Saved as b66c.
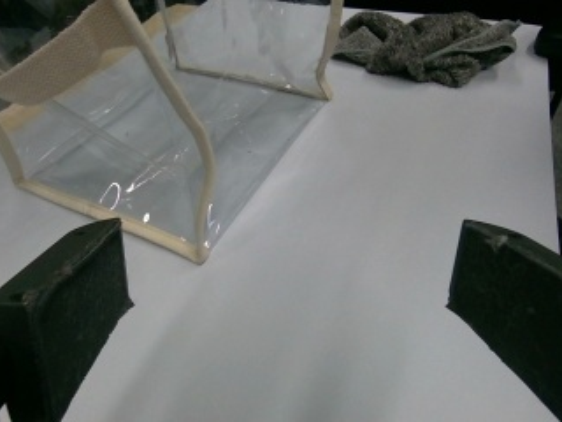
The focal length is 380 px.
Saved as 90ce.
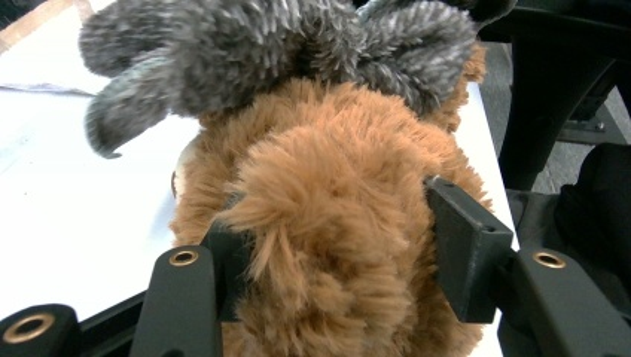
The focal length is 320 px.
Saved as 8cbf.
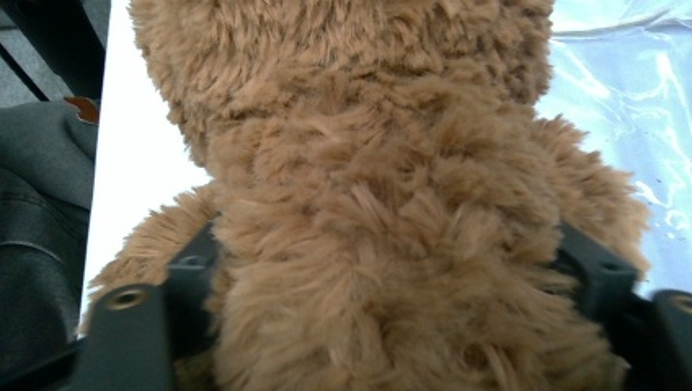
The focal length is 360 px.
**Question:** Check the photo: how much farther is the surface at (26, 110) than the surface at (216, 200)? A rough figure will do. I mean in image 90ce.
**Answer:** 0.19 m

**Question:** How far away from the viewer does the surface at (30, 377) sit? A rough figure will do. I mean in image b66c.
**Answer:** 0.06 m

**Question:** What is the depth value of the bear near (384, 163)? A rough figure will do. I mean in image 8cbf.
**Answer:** 0.07 m

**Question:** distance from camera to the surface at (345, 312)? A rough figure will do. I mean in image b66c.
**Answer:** 0.25 m

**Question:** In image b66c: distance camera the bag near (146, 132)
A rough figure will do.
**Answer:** 0.38 m

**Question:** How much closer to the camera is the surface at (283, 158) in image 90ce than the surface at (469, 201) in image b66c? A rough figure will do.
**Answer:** 0.23 m

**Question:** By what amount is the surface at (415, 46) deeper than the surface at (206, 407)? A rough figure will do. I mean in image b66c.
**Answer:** 0.23 m

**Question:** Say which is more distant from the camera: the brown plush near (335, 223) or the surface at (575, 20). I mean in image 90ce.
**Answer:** the surface at (575, 20)

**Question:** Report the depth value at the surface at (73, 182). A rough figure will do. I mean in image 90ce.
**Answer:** 0.24 m

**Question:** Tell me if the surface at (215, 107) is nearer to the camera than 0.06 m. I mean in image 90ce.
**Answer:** nope

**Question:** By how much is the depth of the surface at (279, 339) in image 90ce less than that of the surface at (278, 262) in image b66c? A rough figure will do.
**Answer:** 0.20 m

